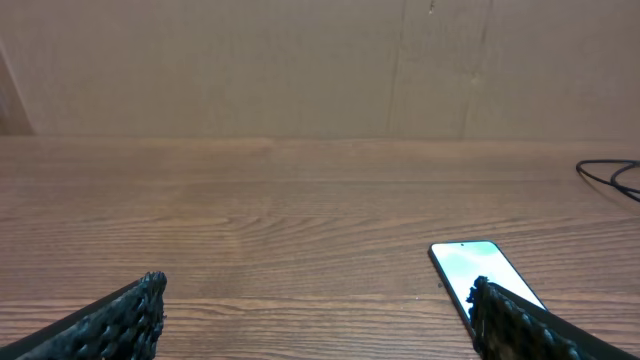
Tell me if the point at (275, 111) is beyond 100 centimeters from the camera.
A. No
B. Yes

A

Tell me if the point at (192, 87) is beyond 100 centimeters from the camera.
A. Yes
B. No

B

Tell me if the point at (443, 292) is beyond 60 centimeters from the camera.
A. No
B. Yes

A

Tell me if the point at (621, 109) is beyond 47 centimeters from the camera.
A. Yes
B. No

A

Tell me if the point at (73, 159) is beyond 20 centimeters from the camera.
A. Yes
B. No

A

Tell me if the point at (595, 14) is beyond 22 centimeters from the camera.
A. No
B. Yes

B

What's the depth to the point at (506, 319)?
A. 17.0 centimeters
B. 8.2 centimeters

B

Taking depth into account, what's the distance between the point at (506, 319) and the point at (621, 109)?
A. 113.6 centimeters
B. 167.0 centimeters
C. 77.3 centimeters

C

